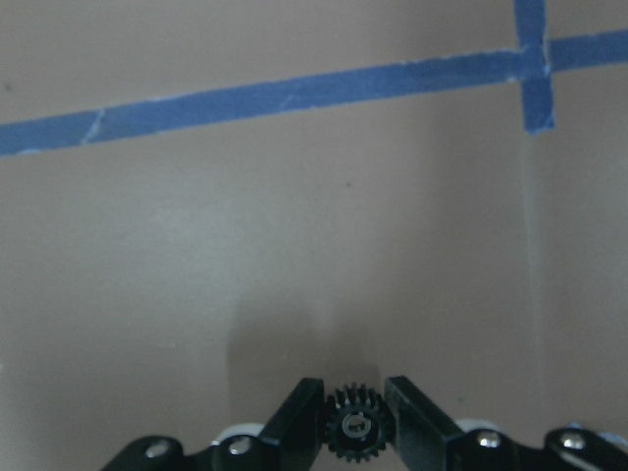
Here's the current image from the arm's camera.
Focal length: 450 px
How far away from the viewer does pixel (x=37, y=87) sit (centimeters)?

14.1 centimeters

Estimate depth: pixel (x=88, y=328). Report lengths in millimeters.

151 millimeters

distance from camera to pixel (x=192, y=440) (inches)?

6.1 inches

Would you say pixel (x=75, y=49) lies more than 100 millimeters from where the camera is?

Yes

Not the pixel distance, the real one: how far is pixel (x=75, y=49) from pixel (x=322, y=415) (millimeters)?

135 millimeters

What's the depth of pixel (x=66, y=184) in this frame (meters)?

0.145 meters

